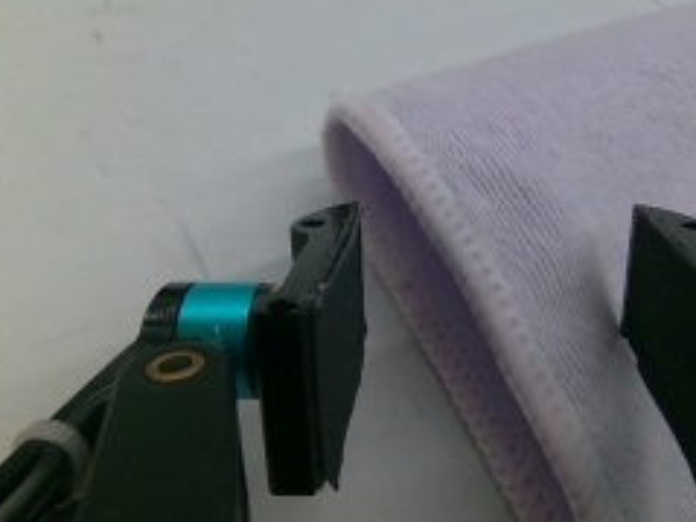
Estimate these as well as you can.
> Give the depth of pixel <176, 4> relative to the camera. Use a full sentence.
From the viewpoint of this photo, pixel <176, 4> is 15.8cm away.
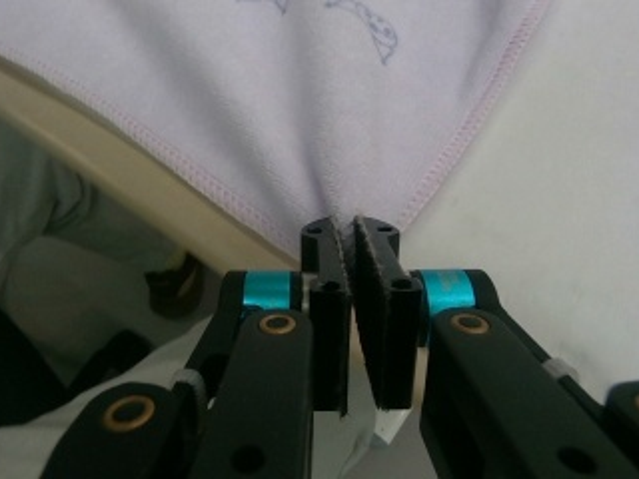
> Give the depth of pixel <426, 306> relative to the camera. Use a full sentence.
From the viewpoint of this photo, pixel <426, 306> is 8.0cm away.
